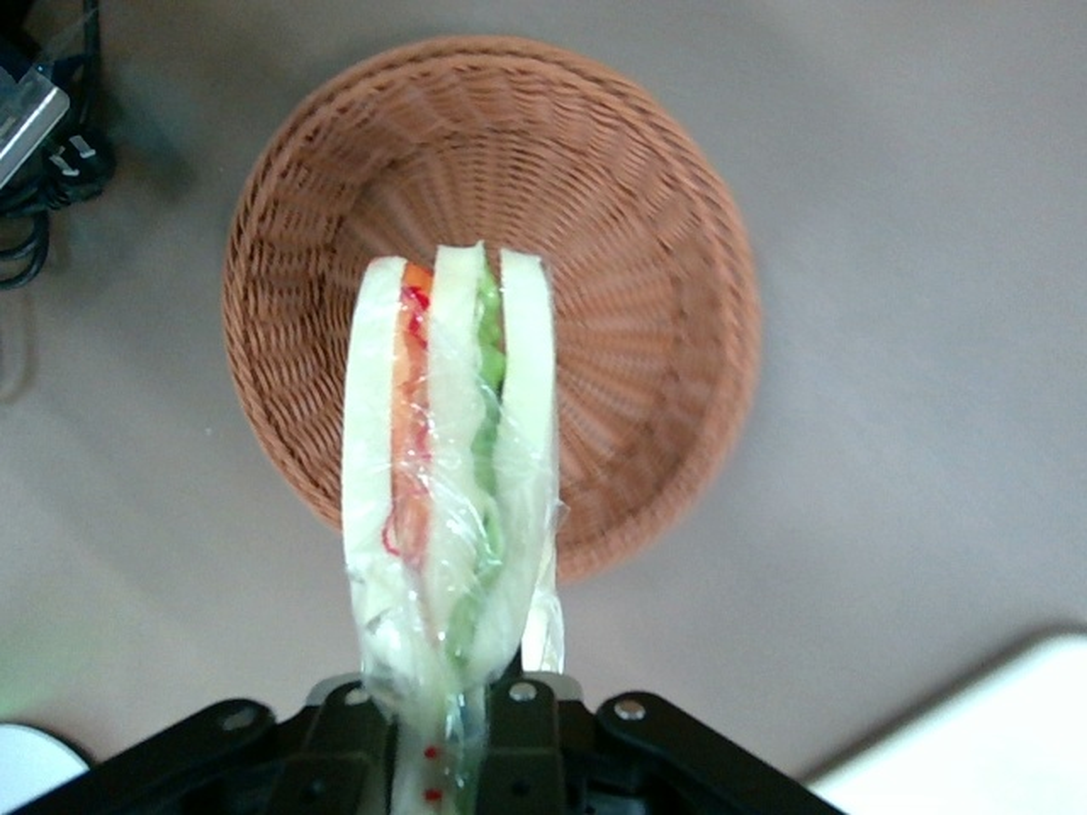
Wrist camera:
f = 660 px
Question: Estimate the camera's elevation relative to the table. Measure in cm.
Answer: 39.2 cm.

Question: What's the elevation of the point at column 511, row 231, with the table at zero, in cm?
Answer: 1.9 cm.

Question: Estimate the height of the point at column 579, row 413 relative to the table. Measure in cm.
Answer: 1.8 cm.

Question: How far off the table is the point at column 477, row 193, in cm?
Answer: 1.6 cm.

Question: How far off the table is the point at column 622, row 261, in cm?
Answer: 1.6 cm.

